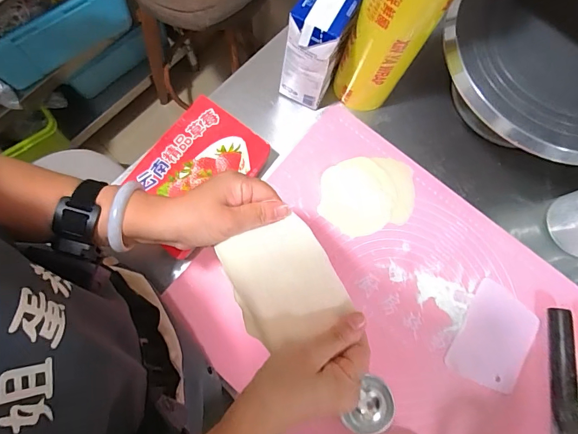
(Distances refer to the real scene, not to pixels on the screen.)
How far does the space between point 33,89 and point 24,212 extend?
2.759 feet

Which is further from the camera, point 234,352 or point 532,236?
point 532,236

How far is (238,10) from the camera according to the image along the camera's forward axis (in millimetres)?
723

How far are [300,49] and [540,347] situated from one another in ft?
1.61

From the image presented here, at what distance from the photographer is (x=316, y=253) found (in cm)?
34.8

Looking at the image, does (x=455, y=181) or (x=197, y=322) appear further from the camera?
(x=455, y=181)

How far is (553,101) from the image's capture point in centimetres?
48.5

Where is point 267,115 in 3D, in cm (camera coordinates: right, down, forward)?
(-3.4, -15.4, 58.6)

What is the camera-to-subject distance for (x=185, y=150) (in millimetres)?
520

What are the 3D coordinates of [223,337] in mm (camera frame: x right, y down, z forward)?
(-91, 161, 539)

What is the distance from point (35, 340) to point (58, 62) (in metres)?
0.93

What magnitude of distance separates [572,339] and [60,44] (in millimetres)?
1115

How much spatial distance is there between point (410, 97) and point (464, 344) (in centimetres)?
35.3

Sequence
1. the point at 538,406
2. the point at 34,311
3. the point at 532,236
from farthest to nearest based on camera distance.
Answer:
the point at 532,236
the point at 538,406
the point at 34,311

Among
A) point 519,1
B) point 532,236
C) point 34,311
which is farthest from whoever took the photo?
point 532,236

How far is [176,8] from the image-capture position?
76.2 centimetres

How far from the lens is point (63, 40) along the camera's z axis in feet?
2.84

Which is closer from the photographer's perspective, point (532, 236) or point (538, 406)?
point (538, 406)

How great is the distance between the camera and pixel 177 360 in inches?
16.15

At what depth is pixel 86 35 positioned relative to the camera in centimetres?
90.6

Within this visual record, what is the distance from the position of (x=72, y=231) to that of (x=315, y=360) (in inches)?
8.92

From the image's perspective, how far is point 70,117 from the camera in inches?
47.70

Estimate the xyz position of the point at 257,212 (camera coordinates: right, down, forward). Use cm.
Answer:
(-2.8, -0.5, 34.3)
